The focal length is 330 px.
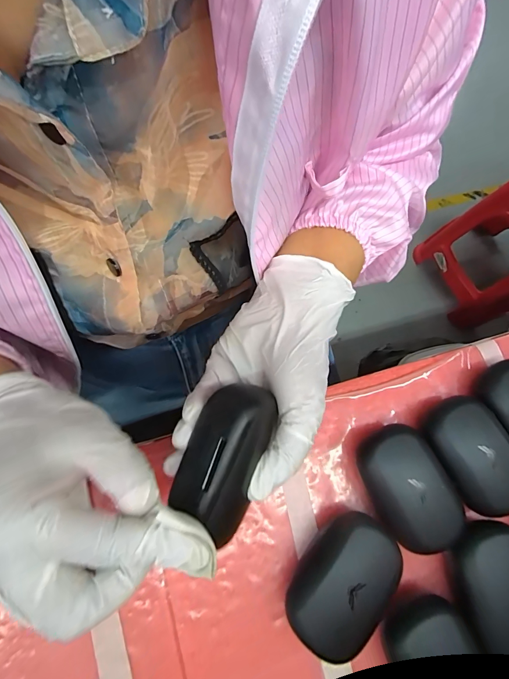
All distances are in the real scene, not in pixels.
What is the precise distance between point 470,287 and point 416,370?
3.023 feet

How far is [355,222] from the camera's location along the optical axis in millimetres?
234

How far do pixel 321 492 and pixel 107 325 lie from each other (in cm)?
19.8

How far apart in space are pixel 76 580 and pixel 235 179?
7.31 inches

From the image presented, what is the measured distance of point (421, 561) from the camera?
248 millimetres

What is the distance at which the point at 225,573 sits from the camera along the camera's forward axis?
234 millimetres

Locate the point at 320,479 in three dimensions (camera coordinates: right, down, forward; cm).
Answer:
(5.2, 10.9, 25.6)

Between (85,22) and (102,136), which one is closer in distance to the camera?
(85,22)

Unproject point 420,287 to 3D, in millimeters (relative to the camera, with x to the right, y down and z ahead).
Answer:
(617, -193, 1217)

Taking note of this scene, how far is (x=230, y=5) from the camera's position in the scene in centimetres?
10.7

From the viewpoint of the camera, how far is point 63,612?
12.8cm

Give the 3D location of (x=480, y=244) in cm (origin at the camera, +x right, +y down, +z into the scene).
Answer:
(90.9, -38.4, 131.6)

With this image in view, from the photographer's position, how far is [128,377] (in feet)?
1.036

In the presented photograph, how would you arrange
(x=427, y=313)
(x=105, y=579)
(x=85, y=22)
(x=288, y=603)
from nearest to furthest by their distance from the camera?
1. (x=85, y=22)
2. (x=105, y=579)
3. (x=288, y=603)
4. (x=427, y=313)

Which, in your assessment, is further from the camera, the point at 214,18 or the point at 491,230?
the point at 491,230

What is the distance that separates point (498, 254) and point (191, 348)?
1421mm

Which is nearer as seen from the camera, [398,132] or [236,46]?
[236,46]

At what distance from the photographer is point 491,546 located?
227mm

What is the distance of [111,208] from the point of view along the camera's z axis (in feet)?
0.530

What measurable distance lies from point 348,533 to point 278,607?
75 millimetres

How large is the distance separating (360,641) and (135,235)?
279 millimetres

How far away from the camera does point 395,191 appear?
0.234m

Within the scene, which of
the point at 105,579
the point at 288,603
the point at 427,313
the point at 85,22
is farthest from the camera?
the point at 427,313
